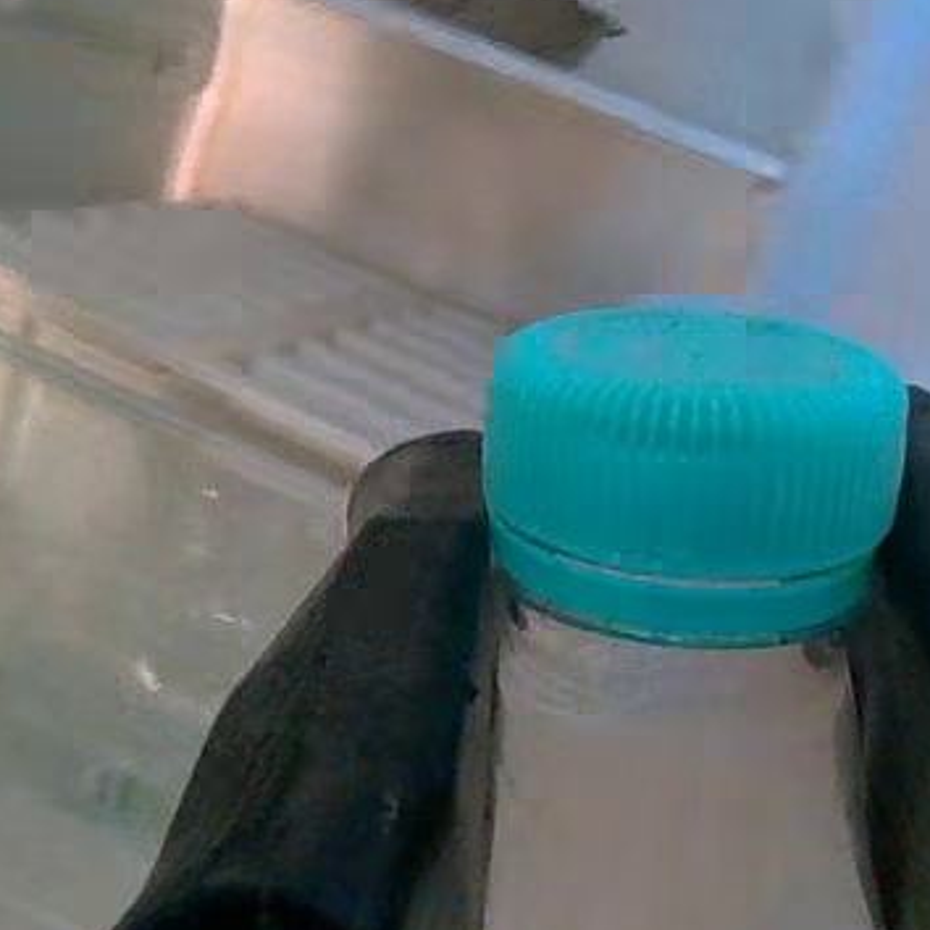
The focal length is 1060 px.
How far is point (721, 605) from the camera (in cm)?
6.8
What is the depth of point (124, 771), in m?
0.424
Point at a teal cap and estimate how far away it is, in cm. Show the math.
Position in the image: (692, 466)
Edge pixels: (485, 452), (895, 500)
Size in the image = √((895 - 485)² + (500 - 452)²) = 413 px
Real size ≈ 2.8 cm
Distance = focal length × real size / size in the image = 1060 × 2.8 / 413 = 7.2 cm
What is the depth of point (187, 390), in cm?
37.1
